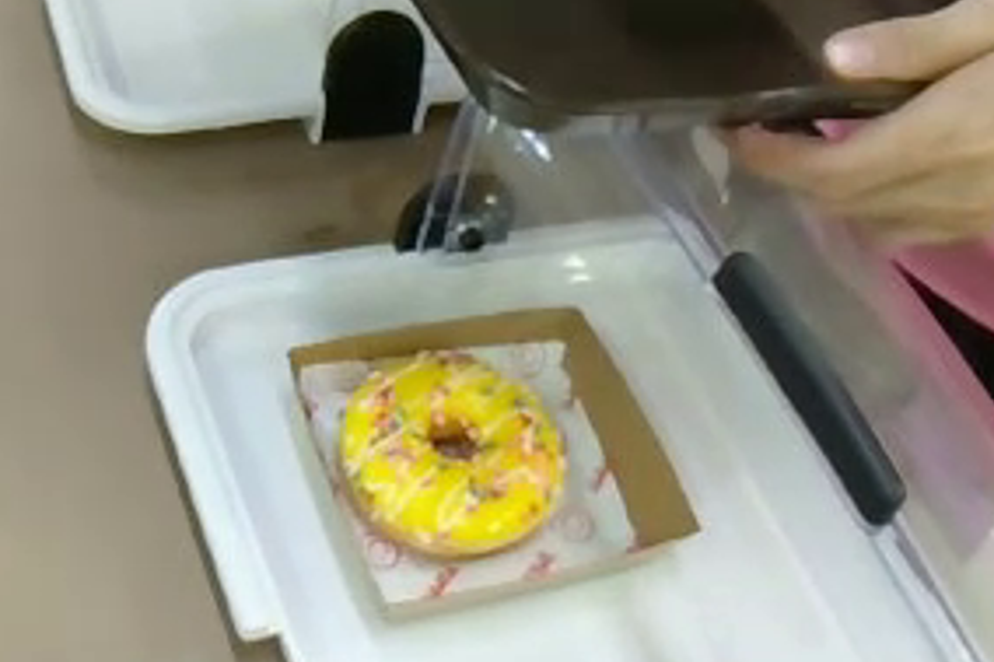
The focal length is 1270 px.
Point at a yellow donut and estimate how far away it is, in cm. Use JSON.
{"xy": [453, 453], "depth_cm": 51.5}
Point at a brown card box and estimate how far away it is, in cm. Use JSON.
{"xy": [663, 516], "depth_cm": 52.1}
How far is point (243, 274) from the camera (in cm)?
56.1
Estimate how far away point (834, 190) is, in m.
0.40
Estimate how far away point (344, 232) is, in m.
0.63
